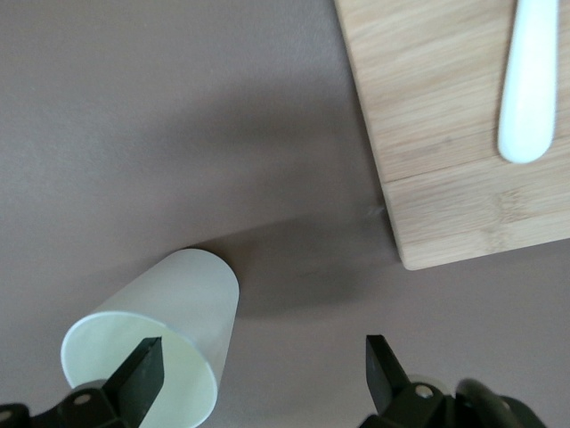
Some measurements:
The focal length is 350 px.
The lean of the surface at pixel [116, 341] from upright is 12 degrees.
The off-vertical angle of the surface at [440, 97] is 89 degrees.
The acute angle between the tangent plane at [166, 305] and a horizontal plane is 82 degrees.
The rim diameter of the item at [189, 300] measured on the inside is 6.8 cm.
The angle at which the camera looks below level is 68 degrees.
